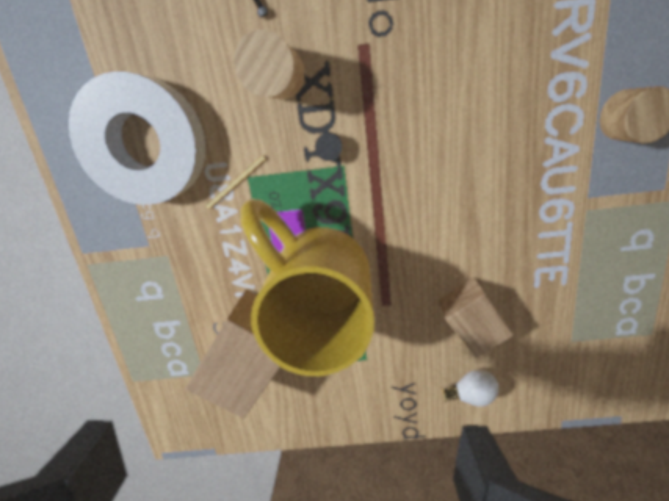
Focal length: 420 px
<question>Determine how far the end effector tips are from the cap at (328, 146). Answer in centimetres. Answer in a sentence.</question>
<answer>From the fingertips, the distance to the cap at (328, 146) comes to 18.0 cm.</answer>
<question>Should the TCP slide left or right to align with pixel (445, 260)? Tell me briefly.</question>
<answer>To grasp pixel (445, 260), the jaws have to slide right.</answer>
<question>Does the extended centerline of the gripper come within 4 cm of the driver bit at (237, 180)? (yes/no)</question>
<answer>No.</answer>
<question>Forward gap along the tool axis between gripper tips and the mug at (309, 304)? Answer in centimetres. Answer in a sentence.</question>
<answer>The forward offset of the mug at (309, 304) from the gripper's fingertips along the gripper's pointing direction is 16.8 cm.</answer>
